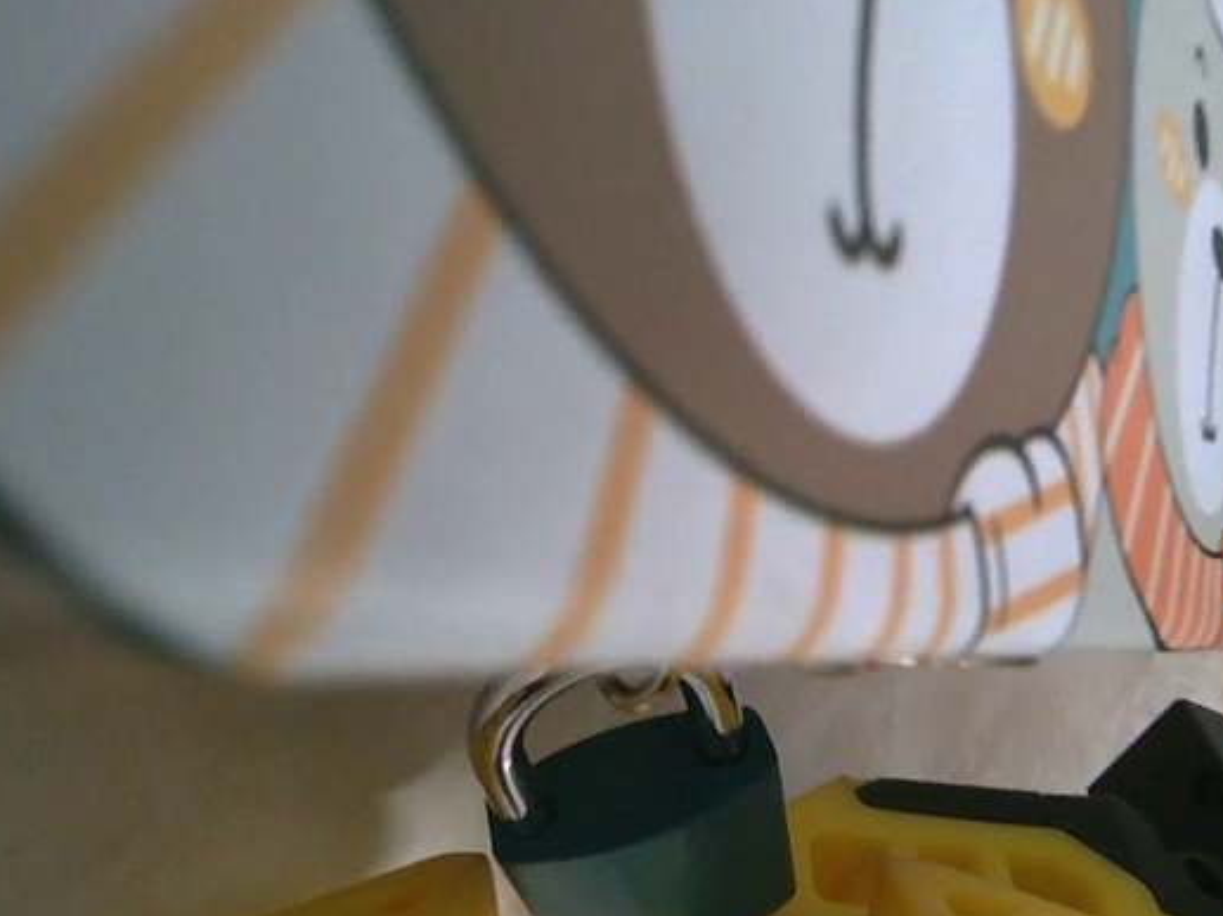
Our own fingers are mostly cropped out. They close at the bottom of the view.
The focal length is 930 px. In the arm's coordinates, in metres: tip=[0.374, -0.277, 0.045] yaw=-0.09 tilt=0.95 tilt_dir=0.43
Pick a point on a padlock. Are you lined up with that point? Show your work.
Padlock: pixel (639, 841)
Going straight down, the gripper lands at: (501, 845)
Error right in the picture ≈ -0.011 m (as if seen from straight overhead; perspective puts the point's pixel right of the landing spot)
Error up in the picture ≈ 0.010 m
Picture right, in the arm's axes = (cos(yaw), sin(yaw)) = (cos(-0.09), sin(-0.09)) = (0.996, -0.090)
Picture up, in the arm's axes = (-sin(yaw), cos(yaw)) = (0.090, 0.996)
Move = error right * picture right + error up * picture up = -0.011 * (0.996, -0.090) + 0.010 * (0.090, 0.996) = (-0.010, 0.011) m
New position = tip + move = (0.374, -0.277) + (-0.010, 0.011) = (0.364, -0.266) m
Length of the move = sqrt((-0.010)^2 + 0.011^2) = 0.015 m
Lined up (within 0.02 m)? 0.015 < 0.02, so yes
